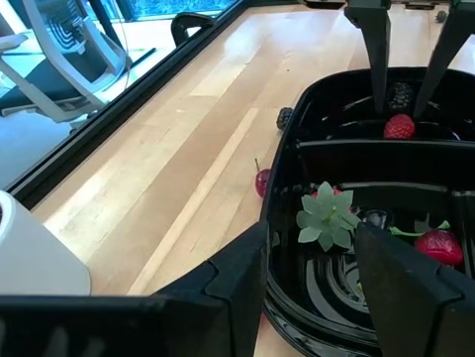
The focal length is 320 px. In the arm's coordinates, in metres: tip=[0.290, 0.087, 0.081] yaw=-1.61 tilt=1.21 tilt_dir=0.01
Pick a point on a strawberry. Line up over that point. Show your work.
Strawberry: pixel (438, 246)
Going straight down, the gripper lands at: (327, 344)
Offset right in the image ≈ 0.068 m
Offset up in the image ≈ 0.043 m
Image right, in the arm's axes = (cos(yaw), sin(yaw)) = (cos(-1.61), sin(-1.61)) = (-0.039, -0.999)
Image up, in the arm's axes = (-sin(yaw), cos(yaw)) = (0.999, -0.039)
Move = offset right × image right + offset up × image up = 0.068 × (-0.039, -0.999) + 0.043 × (0.999, -0.039) = (0.040, -0.070) m
New position = tip + move = (0.290, 0.087) + (0.040, -0.070) = (0.330, 0.017) m
Length of the move = √(0.040² + (-0.070)²) = 0.081 m
Lined up before moving (within 0.02 m)? 0.081 ≥ 0.02, so no
